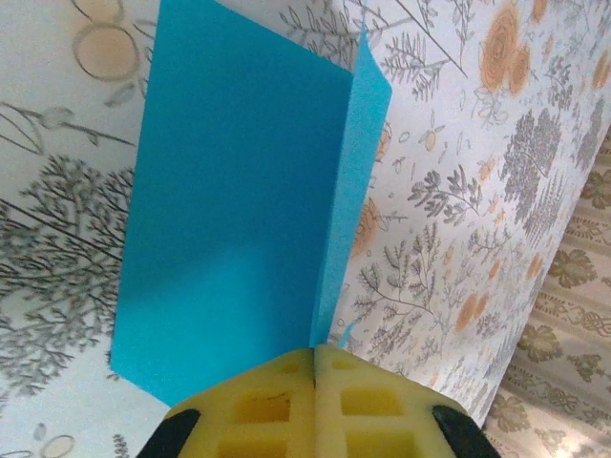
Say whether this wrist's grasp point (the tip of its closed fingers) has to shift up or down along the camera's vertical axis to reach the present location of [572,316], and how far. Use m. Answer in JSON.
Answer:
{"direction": "down", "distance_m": 0.109}

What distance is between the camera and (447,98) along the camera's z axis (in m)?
0.187

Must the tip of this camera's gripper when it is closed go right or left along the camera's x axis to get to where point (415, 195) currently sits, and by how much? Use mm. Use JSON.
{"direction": "right", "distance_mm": 55}

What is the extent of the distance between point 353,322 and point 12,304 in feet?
0.480

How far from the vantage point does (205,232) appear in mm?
95

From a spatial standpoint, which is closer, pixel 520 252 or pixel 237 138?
pixel 237 138

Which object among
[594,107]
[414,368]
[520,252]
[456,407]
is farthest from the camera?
[594,107]

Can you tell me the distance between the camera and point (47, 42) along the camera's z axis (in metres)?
0.071

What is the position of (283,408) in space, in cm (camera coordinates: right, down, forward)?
(-0.5, 3.5, 7.1)

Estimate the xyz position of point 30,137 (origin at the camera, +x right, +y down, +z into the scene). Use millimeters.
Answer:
(-56, -18, 74)

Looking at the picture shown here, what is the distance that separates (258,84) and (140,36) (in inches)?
1.08

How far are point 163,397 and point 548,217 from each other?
0.492 m

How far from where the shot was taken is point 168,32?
8.4cm

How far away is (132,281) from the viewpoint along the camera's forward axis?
0.320 feet

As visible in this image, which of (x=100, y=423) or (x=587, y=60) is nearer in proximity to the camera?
(x=100, y=423)

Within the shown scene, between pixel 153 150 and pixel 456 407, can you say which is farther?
pixel 153 150

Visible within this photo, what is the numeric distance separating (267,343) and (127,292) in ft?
0.132

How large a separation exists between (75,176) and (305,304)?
0.207 ft

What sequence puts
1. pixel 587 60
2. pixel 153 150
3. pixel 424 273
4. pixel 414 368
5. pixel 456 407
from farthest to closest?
pixel 587 60 > pixel 414 368 > pixel 424 273 > pixel 153 150 > pixel 456 407

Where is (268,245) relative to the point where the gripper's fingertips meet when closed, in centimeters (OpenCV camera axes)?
(-1.2, -3.0, 0.3)

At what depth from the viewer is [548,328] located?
629mm

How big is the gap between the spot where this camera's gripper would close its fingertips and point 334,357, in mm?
12

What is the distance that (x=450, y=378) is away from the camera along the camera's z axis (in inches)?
14.63

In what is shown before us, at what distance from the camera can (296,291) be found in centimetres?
10.0

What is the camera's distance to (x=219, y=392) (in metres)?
0.069

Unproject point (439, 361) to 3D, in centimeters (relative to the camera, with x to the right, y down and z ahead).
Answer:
(11.6, 11.6, 32.7)

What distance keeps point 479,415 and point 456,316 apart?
373 mm
